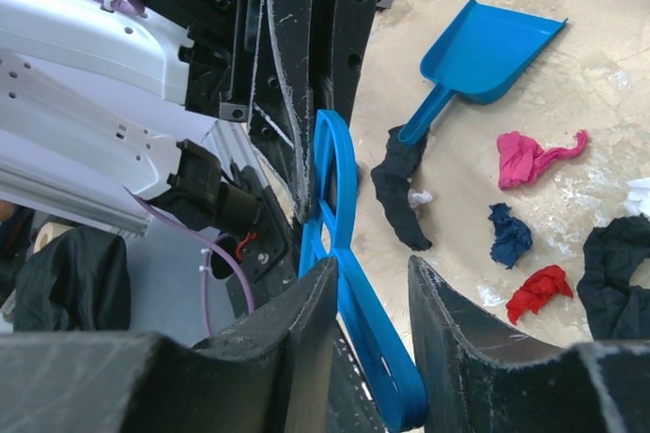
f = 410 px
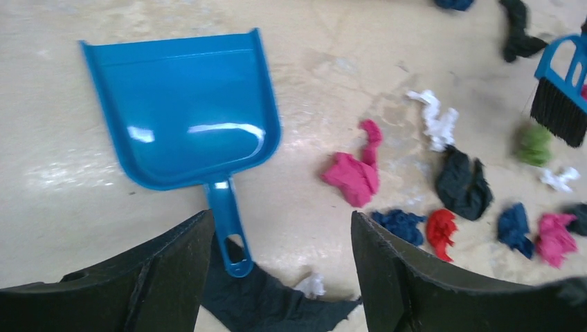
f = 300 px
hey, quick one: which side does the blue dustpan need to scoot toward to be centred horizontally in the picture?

right

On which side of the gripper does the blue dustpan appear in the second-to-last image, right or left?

right

